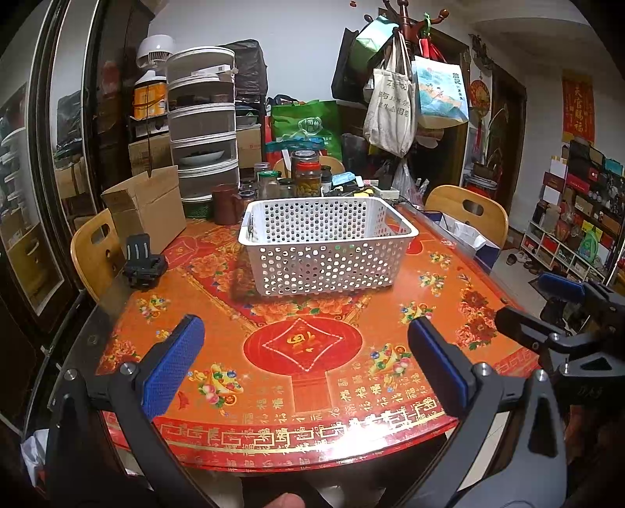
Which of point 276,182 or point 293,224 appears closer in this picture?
point 293,224

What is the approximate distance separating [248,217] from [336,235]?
23.2 cm

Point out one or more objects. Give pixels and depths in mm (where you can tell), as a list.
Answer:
- black clip-like gadget [143,264]: 431 mm
- white perforated plastic basket [326,250]: 370 mm
- stacked drawer tower [203,141]: 641 mm
- coat rack [405,14]
- cardboard box [147,207]: 486 mm

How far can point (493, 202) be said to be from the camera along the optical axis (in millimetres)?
681

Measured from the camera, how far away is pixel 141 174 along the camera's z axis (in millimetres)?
577

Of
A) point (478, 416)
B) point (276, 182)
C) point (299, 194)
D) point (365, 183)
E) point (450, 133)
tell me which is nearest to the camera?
point (478, 416)

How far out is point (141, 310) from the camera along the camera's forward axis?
379 mm

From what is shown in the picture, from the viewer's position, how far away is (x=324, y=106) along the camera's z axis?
115.6 cm

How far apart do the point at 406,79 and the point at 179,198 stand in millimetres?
1006

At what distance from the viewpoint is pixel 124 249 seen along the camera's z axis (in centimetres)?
50.4

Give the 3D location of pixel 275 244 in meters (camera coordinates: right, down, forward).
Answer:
(-0.046, -0.003, 0.357)

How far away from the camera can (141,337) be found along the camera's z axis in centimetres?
32.3

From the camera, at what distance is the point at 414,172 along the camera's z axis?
43.00 inches

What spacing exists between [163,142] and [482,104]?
8.785ft

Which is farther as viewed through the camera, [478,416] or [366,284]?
[366,284]

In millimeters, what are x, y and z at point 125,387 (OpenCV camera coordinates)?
(-62, 49, 55)

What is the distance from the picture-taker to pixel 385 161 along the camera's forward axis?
46.21 inches

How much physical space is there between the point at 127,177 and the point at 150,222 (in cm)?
82.0
